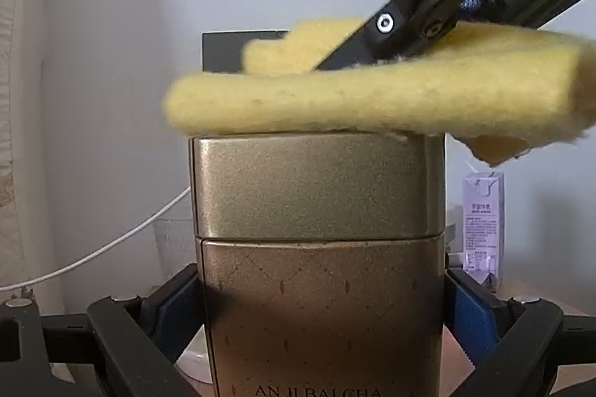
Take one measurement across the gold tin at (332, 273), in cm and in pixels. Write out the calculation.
True span ≈ 6.3 cm
Opposite edges: (202, 278), (443, 270)
Span in pixels = √((443 − 202)² + (278 − 270)²) = 241 px
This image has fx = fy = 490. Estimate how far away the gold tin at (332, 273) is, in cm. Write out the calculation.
Distance from the camera = focal length × true span ÷ span in pixels = 490 × 6.3 ÷ 241 = 12.8 cm
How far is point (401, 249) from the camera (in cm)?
11.7
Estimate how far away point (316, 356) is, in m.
0.12
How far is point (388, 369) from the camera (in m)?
0.12
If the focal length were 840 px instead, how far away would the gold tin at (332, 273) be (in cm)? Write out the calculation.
Distance from the camera = focal length × true span ÷ span in pixels = 840 × 6.3 ÷ 241 = 22.0 cm
